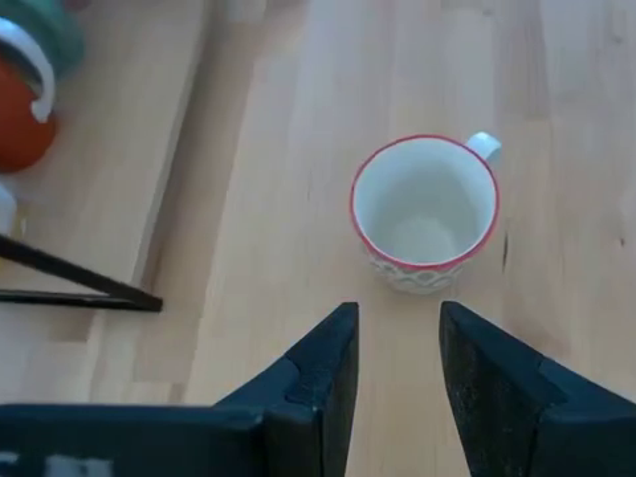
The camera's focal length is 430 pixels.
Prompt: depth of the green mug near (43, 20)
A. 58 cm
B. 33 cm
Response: B.

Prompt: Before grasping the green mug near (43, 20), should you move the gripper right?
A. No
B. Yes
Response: A.

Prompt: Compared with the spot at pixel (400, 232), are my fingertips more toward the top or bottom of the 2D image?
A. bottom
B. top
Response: A.

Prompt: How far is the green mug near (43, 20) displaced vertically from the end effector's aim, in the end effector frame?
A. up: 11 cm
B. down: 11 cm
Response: A.

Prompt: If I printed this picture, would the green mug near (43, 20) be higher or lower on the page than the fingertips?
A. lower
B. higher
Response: B.

